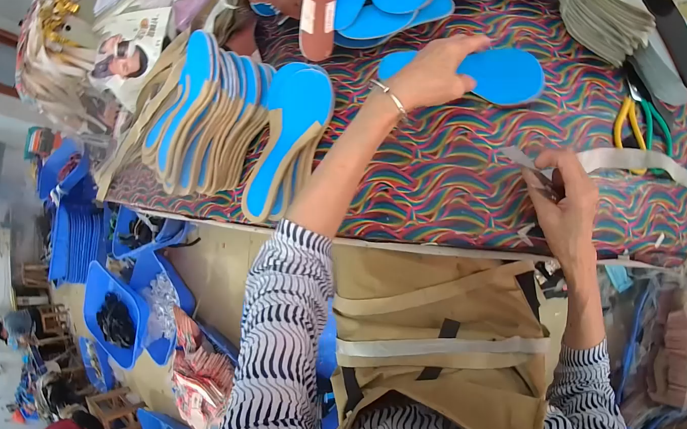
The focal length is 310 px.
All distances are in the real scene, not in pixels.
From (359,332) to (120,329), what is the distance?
162.2cm

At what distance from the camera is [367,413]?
27.6 centimetres

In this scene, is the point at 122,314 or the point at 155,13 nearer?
the point at 155,13

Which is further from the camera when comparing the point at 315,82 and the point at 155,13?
the point at 155,13

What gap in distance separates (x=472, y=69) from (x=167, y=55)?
0.618 metres

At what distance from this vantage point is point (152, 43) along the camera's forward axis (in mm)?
527

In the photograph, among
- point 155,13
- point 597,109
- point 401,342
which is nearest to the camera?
point 597,109

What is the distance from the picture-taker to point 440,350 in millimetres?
410

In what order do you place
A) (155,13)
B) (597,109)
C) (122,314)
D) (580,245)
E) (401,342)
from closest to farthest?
(580,245)
(597,109)
(401,342)
(155,13)
(122,314)

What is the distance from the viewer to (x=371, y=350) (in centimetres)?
45.3

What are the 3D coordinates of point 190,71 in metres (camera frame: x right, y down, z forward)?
(-0.224, -0.204, 0.379)

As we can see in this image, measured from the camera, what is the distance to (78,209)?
1570 mm

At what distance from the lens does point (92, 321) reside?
134.1 centimetres

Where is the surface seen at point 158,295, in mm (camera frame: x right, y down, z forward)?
(-1013, 452, 1449)

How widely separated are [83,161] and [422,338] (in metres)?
2.309

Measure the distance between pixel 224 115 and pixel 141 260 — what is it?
1482 mm

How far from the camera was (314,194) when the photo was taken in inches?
12.15

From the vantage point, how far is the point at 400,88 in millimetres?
278

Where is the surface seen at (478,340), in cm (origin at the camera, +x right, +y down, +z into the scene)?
(19.8, 19.0, 40.6)

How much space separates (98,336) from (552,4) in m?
2.320

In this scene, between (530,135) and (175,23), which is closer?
(530,135)

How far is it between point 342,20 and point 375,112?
21.4 cm

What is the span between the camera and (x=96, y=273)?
53.57 inches
